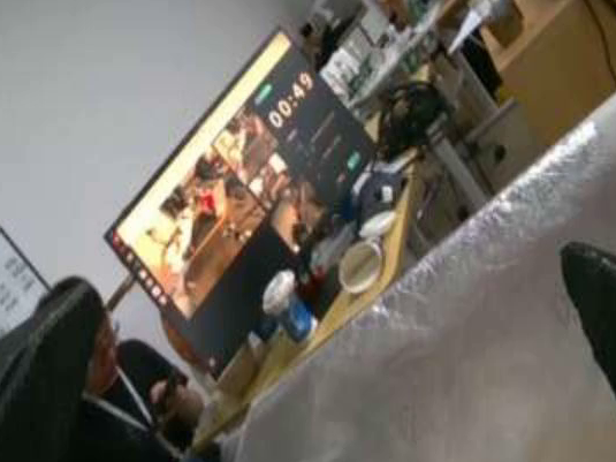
Tell me which of the point at 27,248 and the point at 157,451 sits nearer to the lens.
point at 157,451
Any idea how far the point at 27,248 is from the point at 157,451, in feet? Leave out the unit.
4.6
Estimate the camera's range to the point at 28,36. Report lengths in feet. Leave out the unit.
10.3
From where this photo was taken, how far away is the point at 31,108, in feet? Leave out the unit.
9.8
Estimate the camera's range to the point at 27,52. Report lengths in feet. Leave out the unit.
10.2
Judging from the image, how far is the point at 28,36 from the point at 27,52, in feet? Leave out the unit.
0.3
distance from camera to the point at 88,82, in feet? Leave out the unit.
10.8
